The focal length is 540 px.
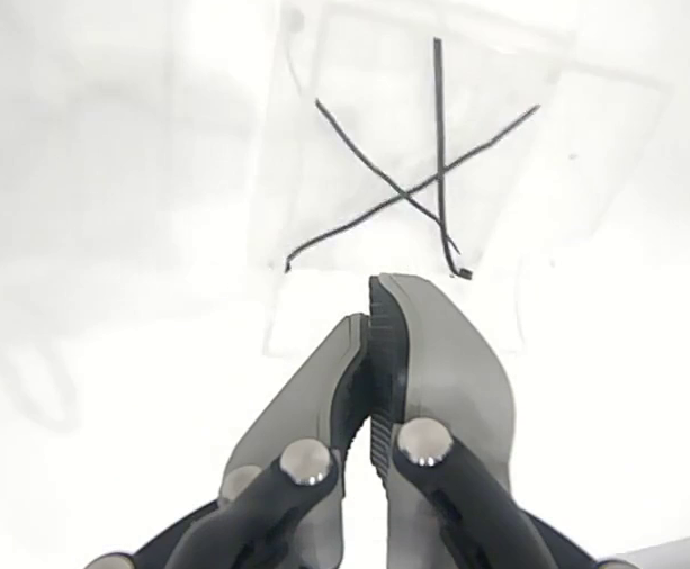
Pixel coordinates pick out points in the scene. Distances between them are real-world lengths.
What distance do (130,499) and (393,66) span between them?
0.723 feet

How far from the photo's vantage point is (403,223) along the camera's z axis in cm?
19.0

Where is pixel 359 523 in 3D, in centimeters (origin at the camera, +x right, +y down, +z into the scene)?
(1.1, 14.2, 31.4)

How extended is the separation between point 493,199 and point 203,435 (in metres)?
0.155

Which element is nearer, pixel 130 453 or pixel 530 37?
pixel 530 37

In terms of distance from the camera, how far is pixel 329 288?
0.199 metres

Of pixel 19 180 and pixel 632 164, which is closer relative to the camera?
pixel 19 180

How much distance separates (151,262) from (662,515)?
0.489 metres

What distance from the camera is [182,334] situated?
0.638ft

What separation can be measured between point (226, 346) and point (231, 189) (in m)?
0.066

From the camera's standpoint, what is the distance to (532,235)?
208 mm

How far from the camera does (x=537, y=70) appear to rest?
0.167 meters

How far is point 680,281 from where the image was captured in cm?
25.3

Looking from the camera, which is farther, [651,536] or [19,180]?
[651,536]

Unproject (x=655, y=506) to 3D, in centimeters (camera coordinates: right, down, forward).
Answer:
(26.5, 18.6, 43.3)

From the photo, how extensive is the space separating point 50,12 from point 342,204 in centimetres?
9.6

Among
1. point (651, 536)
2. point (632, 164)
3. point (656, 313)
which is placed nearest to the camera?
point (632, 164)

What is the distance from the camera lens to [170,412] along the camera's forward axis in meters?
0.218

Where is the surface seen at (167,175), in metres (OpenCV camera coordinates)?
(-0.051, -0.033, 0.157)

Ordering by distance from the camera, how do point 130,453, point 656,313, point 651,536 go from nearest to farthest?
point 130,453
point 656,313
point 651,536

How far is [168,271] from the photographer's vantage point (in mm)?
177

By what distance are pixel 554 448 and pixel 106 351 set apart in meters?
0.262

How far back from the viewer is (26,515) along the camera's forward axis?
23.4 centimetres
